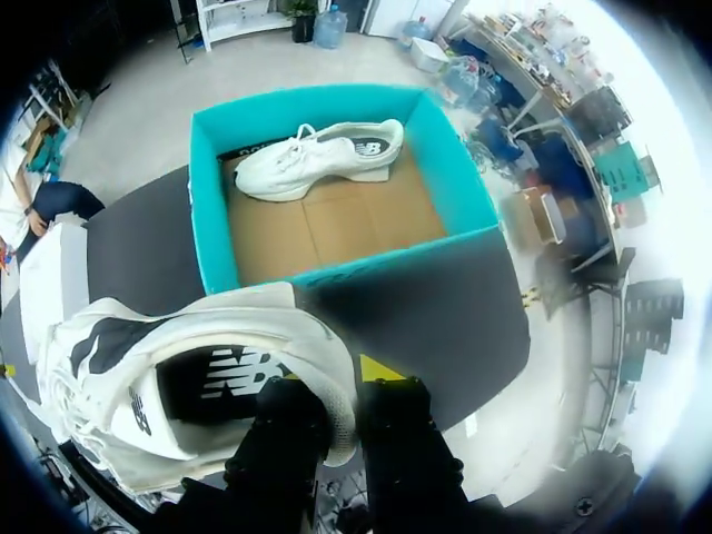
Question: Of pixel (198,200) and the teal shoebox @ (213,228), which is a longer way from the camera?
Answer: The teal shoebox @ (213,228).

